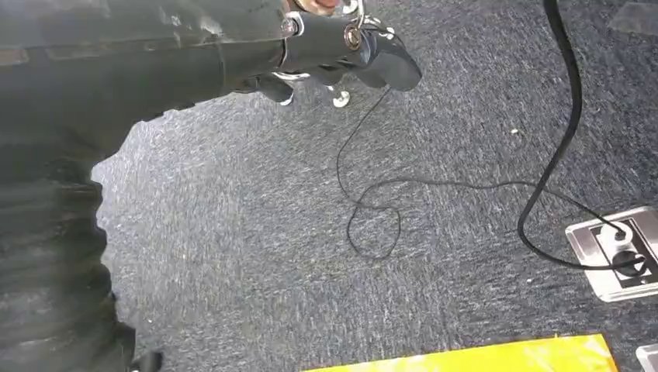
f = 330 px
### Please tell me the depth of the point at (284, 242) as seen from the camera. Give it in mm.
approximately 768 mm

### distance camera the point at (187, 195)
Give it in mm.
approximately 1005 mm

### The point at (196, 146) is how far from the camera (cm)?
approximately 107.9 cm

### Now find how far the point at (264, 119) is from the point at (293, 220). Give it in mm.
approximately 354 mm

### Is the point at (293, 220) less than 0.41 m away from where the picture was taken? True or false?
false

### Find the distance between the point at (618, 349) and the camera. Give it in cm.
approximately 43.6 cm

